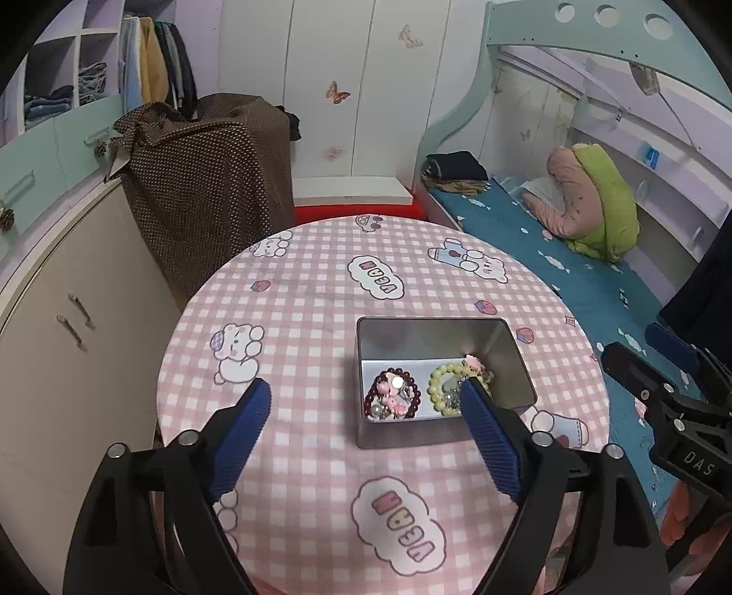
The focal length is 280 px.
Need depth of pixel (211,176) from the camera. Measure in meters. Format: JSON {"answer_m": 0.676}
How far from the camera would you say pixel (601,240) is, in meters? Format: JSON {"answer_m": 1.063}
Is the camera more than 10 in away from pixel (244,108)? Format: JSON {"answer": true}
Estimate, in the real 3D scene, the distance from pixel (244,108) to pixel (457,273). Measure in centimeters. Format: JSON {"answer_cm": 91.2}
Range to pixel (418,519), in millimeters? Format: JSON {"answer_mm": 181}
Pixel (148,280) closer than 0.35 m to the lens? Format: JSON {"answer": false}
